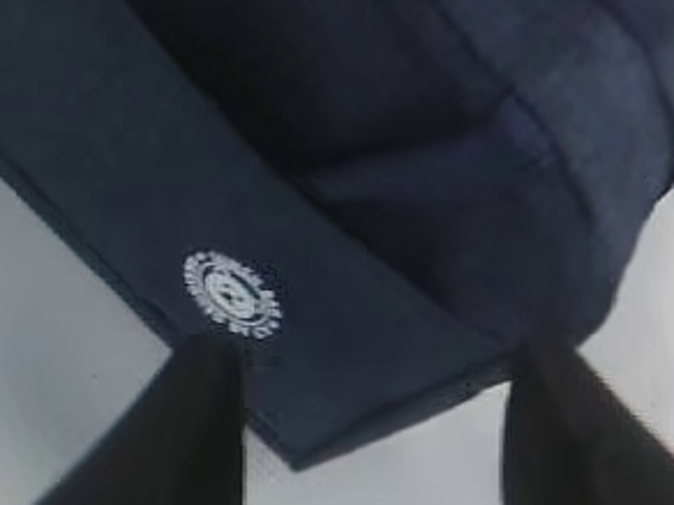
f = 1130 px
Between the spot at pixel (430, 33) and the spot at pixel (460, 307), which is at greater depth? The spot at pixel (460, 307).
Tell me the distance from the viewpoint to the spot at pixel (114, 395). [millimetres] 394mm.
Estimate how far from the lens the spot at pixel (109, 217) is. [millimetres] 365mm.
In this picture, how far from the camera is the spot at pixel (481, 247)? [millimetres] 289mm.
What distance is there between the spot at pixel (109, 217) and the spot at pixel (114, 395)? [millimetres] 66mm.
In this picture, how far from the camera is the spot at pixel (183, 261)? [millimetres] 350mm.
